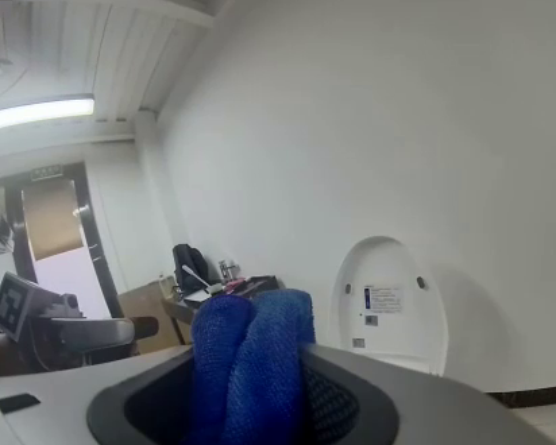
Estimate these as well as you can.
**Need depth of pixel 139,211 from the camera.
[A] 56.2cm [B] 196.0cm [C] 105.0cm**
B

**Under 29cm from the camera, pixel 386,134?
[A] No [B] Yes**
A

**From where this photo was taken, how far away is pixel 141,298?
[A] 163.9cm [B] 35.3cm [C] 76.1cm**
A

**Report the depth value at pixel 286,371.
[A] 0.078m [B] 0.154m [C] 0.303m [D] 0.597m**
A

